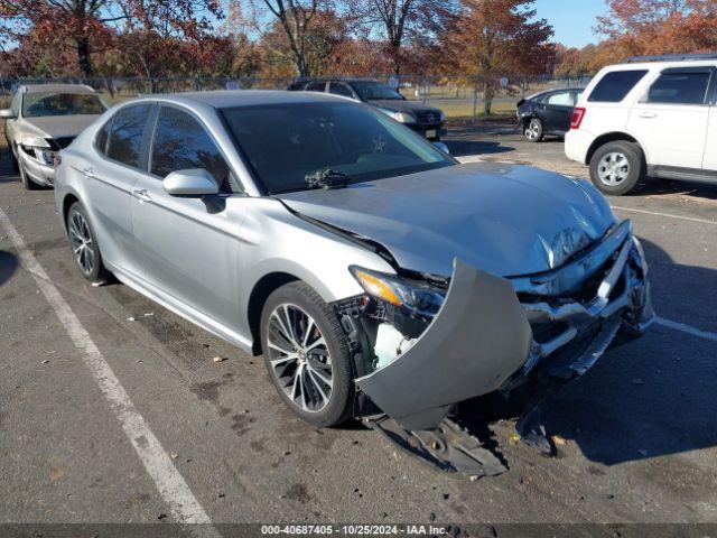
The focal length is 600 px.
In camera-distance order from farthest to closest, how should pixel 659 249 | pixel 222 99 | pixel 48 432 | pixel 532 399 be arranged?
pixel 659 249 → pixel 222 99 → pixel 48 432 → pixel 532 399

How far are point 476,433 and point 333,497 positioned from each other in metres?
0.85

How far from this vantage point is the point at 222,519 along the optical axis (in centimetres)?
263

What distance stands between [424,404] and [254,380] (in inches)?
62.0

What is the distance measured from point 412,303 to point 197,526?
1.35m

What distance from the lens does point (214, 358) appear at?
4.12 m

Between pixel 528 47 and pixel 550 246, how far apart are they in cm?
2861

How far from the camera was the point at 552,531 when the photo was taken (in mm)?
2477

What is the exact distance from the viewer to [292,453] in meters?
3.05

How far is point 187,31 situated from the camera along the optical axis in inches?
620

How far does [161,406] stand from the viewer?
3549 mm

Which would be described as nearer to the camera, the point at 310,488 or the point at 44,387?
the point at 310,488

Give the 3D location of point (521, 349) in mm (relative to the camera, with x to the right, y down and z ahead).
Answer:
(666, 327, 2432)

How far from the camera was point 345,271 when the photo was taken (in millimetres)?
2764

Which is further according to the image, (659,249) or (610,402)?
(659,249)

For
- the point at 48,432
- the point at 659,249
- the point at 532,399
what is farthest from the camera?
the point at 659,249

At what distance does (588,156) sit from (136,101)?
284 inches

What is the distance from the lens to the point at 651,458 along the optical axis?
9.62ft

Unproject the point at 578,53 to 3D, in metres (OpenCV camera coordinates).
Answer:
(29.07, -28.47, 78.62)

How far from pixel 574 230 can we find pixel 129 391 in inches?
111

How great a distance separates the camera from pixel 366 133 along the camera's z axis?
4246 millimetres

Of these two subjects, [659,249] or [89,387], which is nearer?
[89,387]

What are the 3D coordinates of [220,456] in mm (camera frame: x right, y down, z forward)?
(-711, 964, 3061)
